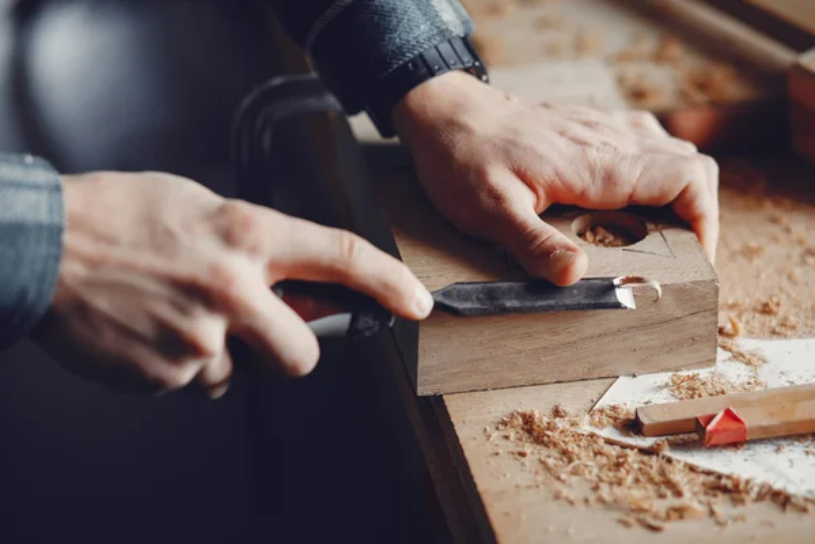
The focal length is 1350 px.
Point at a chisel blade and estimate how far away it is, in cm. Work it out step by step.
Pixel: (537, 295)
Endpoints: (433, 298), (659, 293)
Apparent span = sqrt((659 - 433)**2 + (298 - 293)**2) = 226 px
Real span ~ 11.0 cm
Depth = focal length * real span / apparent span = 1350 * 11.0 / 226 = 65.7 cm
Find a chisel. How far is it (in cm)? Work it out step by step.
Pixel: (455, 301)
Endpoints: (284, 301), (659, 290)
Apparent span = sqrt((659 - 284)**2 + (301 - 290)**2) = 375 px
Real span ~ 18.2 cm
Depth = focal length * real span / apparent span = 1350 * 18.2 / 375 = 65.5 cm
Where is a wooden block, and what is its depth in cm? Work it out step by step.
Pixel: (553, 331)
Endpoints: (406, 263), (716, 320)
Apparent span = sqrt((716 - 406)**2 + (320 - 263)**2) = 315 px
Real span ~ 15.9 cm
Depth = focal length * real span / apparent span = 1350 * 15.9 / 315 = 68.1 cm
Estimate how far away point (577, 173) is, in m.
0.721
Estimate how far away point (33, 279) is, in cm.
60.0
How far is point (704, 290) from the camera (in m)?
0.671
